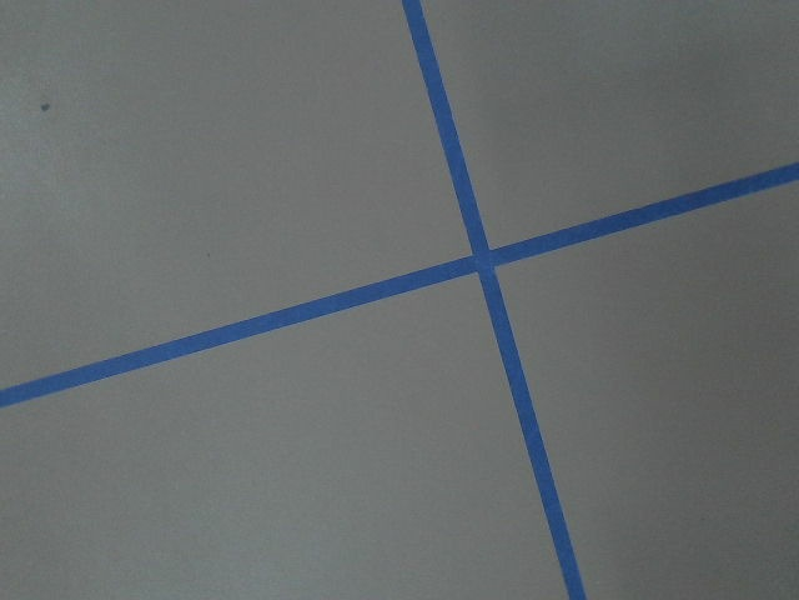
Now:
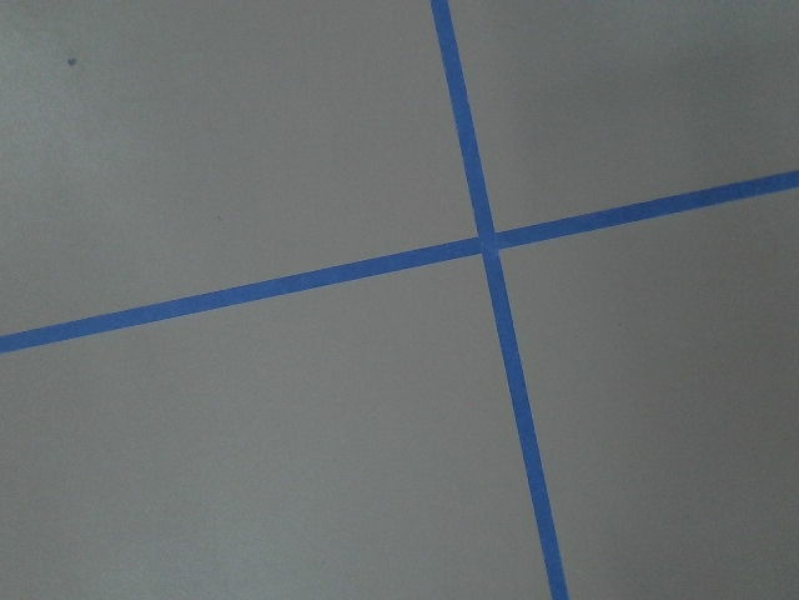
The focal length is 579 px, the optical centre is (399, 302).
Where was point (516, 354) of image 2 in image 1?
[519, 371]
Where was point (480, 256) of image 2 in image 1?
[476, 275]
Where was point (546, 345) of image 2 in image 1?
[549, 360]
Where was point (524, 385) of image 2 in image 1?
[530, 401]
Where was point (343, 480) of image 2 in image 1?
[354, 511]
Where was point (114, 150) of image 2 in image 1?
[95, 194]
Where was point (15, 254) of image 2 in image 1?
[2, 307]
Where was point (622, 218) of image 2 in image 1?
[616, 225]
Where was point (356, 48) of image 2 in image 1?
[335, 73]
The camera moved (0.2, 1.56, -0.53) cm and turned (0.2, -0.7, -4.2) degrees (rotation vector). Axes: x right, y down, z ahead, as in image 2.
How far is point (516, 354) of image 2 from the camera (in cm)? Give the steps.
Same point in image 1: (519, 371)
Lens distortion: small
With the camera's turn undone = (519, 371) rotated by (-0.2, 0.7, 4.2) degrees = (521, 382)
Parallax in y = 382 - 354 = 28 px
Pixels from centre = 382 - 302 = 80 px
Depth = (focal length * move down - pixels from centre * move ahead) / parallax = (579 * 1.56 - 80 * (-0.53)) / 28 = (903.24 - (-42.4)) / 28 = 945.64 / 28 = 33.8 cm
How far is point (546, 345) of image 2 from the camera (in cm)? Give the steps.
Same point in image 1: (549, 360)
Lens distortion: small
With the camera's turn undone = (549, 360) rotated by (-0.2, 0.7, 4.2) degrees = (552, 373)
Parallax in y = 373 - 345 = 28 px
Pixels from centre = 373 - 302 = 71 px
Depth = (focal length * move down - pixels from centre * move ahead) / parallax = (579 * 1.56 - 71 * (-0.53)) / 28 = (903.24 - (-37.63)) / 28 = 940.87 / 28 = 33.6 cm
